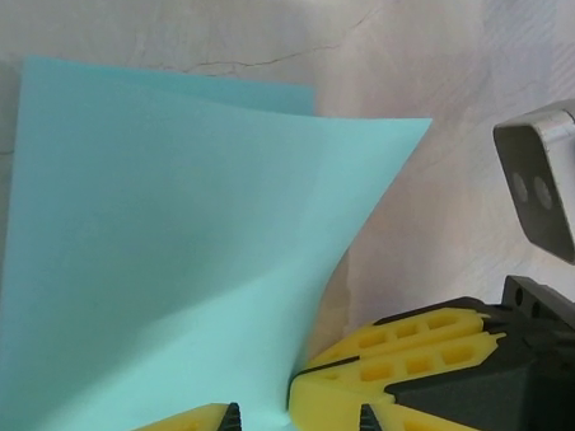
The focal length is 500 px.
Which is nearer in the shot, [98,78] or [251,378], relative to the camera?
[98,78]

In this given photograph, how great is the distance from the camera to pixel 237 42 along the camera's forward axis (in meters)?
0.122

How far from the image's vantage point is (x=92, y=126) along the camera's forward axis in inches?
3.78

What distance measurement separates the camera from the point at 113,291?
10.4cm

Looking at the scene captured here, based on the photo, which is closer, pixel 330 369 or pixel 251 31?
pixel 251 31

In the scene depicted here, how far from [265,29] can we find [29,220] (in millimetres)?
73

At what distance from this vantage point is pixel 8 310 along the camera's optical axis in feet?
0.292

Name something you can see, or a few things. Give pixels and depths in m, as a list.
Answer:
- sheet (150,263): 0.110 m

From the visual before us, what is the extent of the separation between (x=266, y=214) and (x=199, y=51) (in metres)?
0.045

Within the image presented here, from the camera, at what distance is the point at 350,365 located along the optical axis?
150 millimetres

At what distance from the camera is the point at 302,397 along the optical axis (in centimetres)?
15.0

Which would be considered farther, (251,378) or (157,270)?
(251,378)

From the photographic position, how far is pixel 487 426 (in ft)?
0.410

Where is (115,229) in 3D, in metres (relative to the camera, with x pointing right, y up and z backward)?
(-0.035, -0.003, -0.102)

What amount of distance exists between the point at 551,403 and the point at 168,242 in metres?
0.107

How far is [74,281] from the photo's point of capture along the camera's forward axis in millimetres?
97

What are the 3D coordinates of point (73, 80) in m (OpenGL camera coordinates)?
(-0.039, 0.025, -0.093)

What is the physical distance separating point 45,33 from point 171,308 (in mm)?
61
